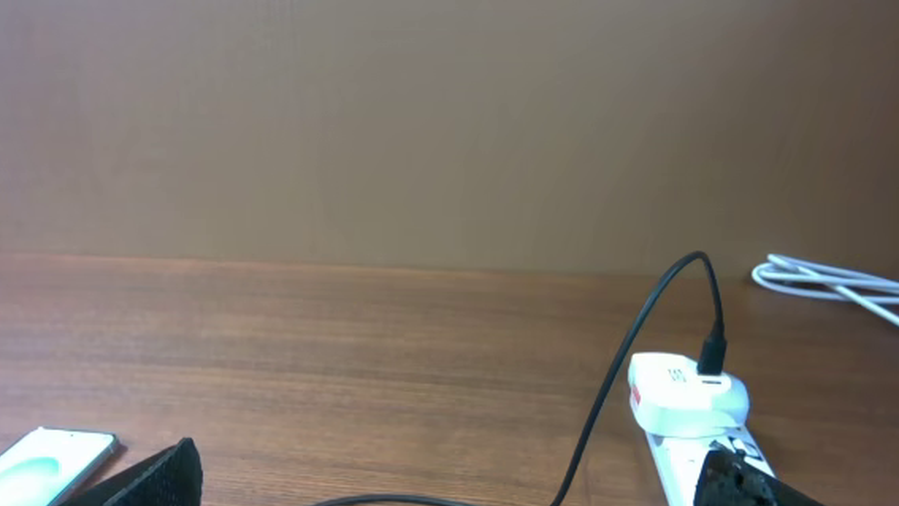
Operator: What translation, sideways and vertical only, points the jaws at the phone @ (18, 475)? No need to be exact. Write numbers in words.
Robot: Left: twenty-eight centimetres and down: eighteen centimetres.
Operator: How far off is the charger @ (687, 398) from the hand's fingertips? No need to be exact. Write numbers in words.
Robot: Twenty-eight centimetres.
Operator: What forward advance puts the fingertips level with the phone @ (18, 475)? No need to be exact. Write numbers in words.
Robot: Eighteen centimetres.
